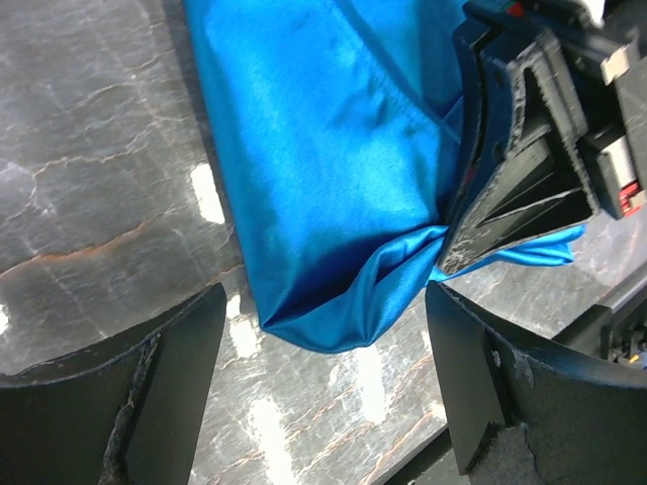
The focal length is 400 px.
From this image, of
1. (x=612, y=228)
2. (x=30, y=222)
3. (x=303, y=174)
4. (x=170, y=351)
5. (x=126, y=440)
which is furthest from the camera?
(x=612, y=228)

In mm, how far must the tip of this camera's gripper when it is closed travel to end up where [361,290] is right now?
31

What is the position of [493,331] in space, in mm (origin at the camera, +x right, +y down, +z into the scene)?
(39, 21, 95)

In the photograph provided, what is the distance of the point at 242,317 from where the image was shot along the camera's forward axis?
16.8 cm

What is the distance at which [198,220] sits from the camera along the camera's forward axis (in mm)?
150

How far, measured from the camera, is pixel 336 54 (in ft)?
0.554

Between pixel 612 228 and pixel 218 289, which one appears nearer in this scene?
pixel 218 289

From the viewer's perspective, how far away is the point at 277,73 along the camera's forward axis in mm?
154

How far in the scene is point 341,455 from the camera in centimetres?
21.7

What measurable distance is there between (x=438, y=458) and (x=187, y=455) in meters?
0.220

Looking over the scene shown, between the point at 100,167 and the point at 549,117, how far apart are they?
16.3cm

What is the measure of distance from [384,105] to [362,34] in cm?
3.2

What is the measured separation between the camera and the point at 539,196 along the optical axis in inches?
7.34

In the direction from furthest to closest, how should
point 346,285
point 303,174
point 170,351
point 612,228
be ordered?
point 612,228, point 346,285, point 303,174, point 170,351

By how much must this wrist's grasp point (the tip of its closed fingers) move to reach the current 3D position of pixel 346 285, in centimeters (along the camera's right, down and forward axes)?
(1.0, 0.1, 3.9)

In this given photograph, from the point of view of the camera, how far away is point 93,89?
12.4 centimetres

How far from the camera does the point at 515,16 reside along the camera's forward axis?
5.59 inches

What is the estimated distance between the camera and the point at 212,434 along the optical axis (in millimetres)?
169

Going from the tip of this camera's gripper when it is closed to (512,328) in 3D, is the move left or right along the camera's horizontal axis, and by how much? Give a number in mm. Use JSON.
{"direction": "right", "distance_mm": 47}

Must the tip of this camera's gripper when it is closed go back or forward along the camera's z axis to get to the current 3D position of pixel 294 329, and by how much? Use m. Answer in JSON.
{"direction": "forward", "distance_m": 0.019}

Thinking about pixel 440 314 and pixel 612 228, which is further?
pixel 612 228

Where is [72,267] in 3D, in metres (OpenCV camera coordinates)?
(-0.084, 0.008, 0.129)

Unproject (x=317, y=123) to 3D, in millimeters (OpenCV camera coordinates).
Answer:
(-5, -51, 169)

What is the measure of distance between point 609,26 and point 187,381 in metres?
0.167

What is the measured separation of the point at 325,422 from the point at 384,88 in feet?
0.558

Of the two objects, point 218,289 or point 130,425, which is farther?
point 218,289

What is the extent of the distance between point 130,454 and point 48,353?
74 mm
